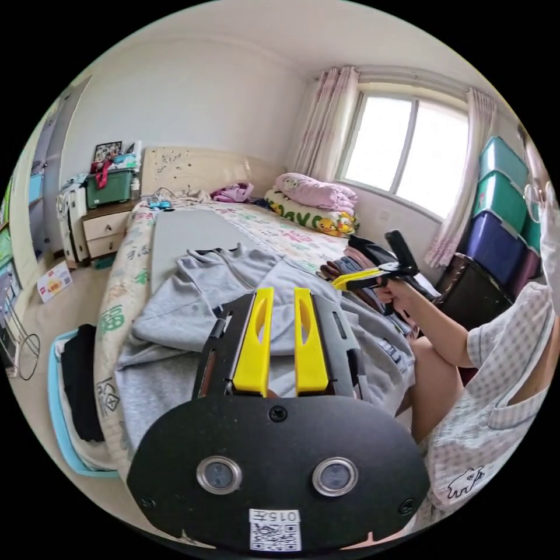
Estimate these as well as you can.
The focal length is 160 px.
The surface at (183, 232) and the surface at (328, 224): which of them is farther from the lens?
the surface at (328, 224)
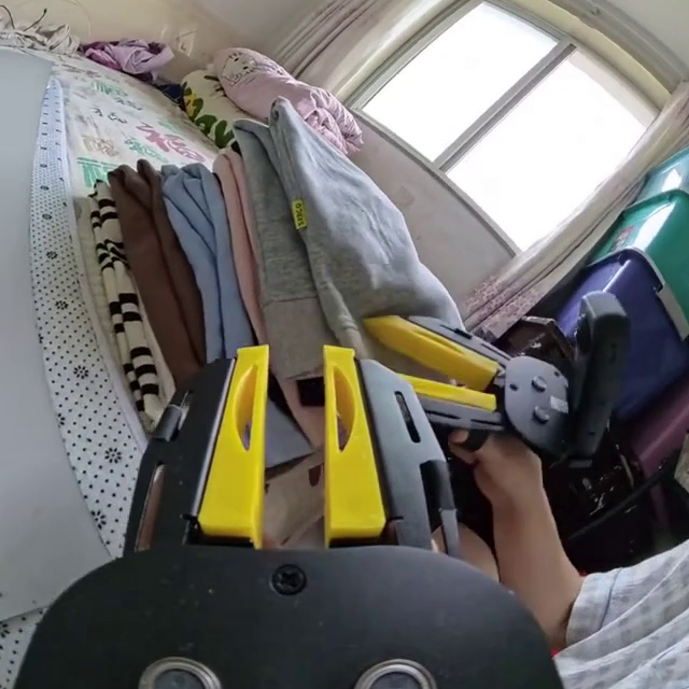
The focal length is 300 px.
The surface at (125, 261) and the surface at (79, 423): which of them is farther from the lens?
the surface at (125, 261)
